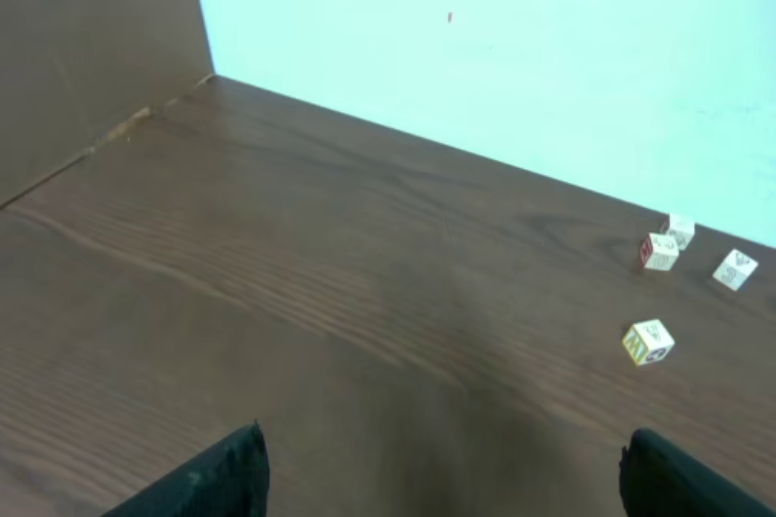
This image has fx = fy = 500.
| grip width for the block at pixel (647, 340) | 3.9cm |
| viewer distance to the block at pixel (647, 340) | 47.1cm |
